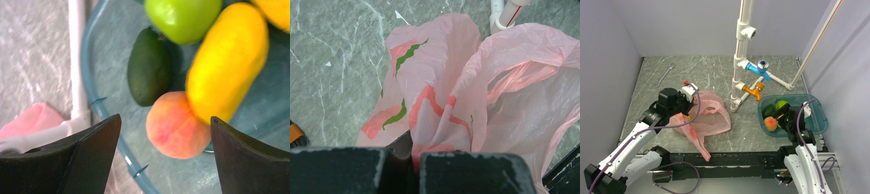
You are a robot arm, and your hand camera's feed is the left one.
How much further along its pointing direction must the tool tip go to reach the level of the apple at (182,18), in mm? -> About 78 millimetres.
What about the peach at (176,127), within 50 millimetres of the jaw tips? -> Yes.
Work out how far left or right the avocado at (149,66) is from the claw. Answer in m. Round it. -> Left: 0.02 metres.
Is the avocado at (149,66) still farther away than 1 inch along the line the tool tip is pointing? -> Yes.
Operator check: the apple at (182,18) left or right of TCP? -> Right.
